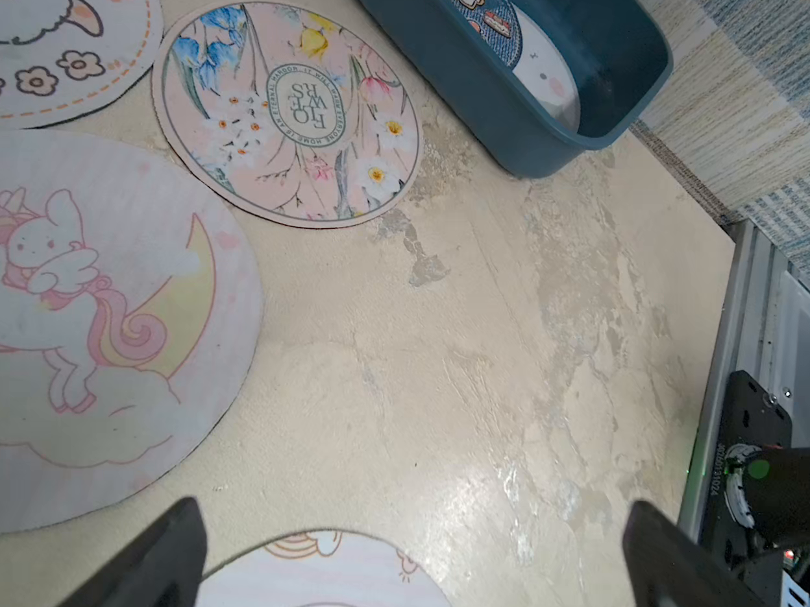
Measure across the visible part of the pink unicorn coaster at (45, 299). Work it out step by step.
Real span ≈ 17.3 cm
Edge pixels: (42, 131), (42, 525)
Span in pixels = 525 - 131 = 394 px
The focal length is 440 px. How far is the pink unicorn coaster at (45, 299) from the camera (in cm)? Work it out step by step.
Depth = focal length × real span / span in pixels = 440 × 17.3 / 394 = 19.3 cm
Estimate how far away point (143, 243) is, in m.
0.223
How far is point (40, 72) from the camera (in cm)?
23.0
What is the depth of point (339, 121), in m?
0.306
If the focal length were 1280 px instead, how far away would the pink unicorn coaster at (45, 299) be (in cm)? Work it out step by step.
Depth = focal length × real span / span in pixels = 1280 × 17.3 / 394 = 56.2 cm
